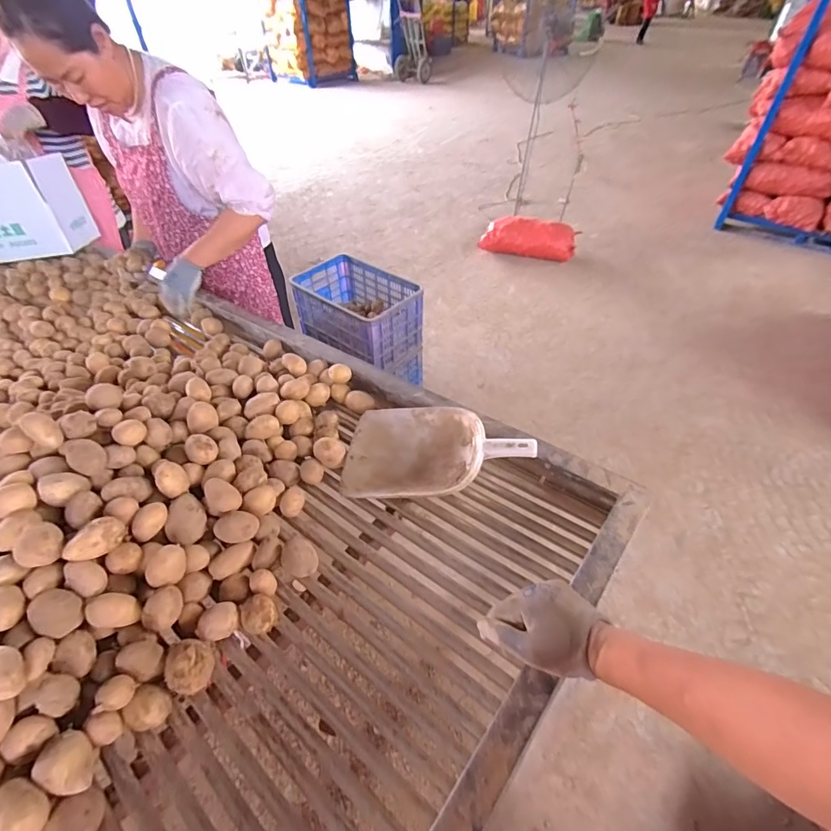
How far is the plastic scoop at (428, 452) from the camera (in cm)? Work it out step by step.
Edges: (348, 452), (538, 452)
True span ≈ 33.0 cm
Apparent span = 538 - 348 = 190 px
Focal length ≈ 440 px
Distance from the camera = focal length * true span / apparent span = 440 * 33.0 / 190 = 76.4 cm
